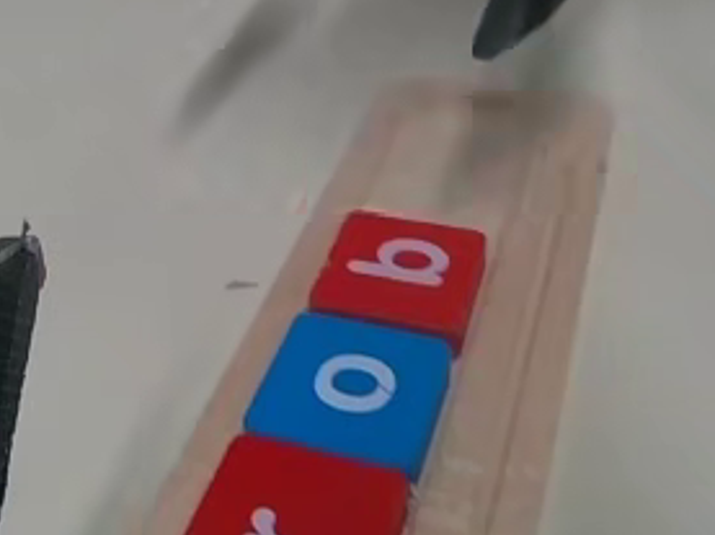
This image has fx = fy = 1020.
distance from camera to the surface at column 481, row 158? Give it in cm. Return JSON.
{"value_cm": 23.6}
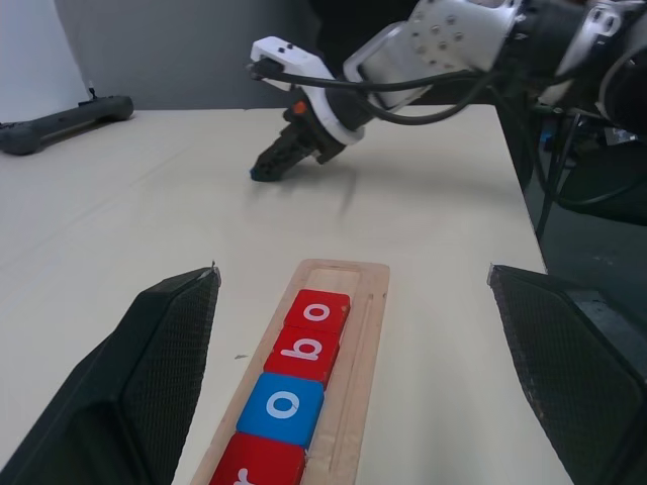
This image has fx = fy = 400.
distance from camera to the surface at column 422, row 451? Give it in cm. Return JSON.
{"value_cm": 17.3}
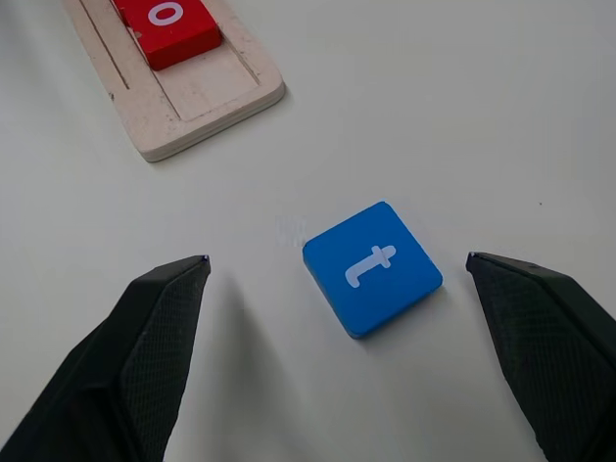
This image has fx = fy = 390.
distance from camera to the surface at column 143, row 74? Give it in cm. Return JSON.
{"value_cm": 15.4}
